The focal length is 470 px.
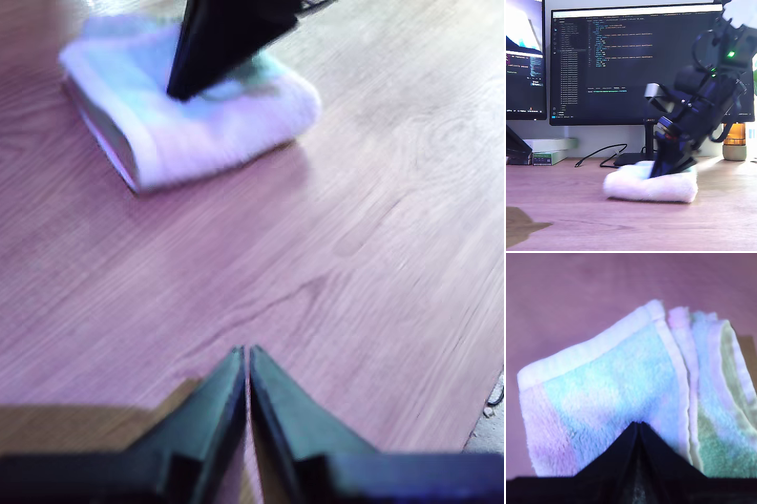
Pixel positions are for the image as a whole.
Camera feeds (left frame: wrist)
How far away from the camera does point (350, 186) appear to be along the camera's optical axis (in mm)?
301

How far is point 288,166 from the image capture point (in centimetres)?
30.0

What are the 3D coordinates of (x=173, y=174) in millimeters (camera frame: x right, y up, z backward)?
(-44, 43, -264)

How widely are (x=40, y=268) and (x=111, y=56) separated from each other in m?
0.159

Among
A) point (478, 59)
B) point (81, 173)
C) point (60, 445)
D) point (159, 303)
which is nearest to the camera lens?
point (60, 445)

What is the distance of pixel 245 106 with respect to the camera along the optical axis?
296mm

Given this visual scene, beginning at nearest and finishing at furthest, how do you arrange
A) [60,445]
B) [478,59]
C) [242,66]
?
[60,445], [242,66], [478,59]

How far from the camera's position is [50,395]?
7.54 inches

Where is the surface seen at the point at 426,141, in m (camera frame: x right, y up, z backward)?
(0.123, 0.078, -0.344)

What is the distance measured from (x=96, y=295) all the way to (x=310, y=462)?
17.7cm

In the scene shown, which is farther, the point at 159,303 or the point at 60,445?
the point at 159,303

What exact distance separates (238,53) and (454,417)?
0.758ft

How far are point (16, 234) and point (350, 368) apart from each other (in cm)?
17.6

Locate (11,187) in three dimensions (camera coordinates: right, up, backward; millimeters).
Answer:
(-128, 34, -248)

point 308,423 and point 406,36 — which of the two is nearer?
point 308,423

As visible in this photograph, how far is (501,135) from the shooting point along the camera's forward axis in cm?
36.6

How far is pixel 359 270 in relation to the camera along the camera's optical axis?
0.865 feet

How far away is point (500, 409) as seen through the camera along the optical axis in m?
1.132

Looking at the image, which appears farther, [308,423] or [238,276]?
[238,276]

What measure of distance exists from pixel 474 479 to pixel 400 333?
198 millimetres

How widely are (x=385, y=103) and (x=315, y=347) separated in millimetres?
214

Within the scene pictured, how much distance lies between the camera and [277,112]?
0.300 meters

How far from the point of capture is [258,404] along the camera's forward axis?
0.344ft
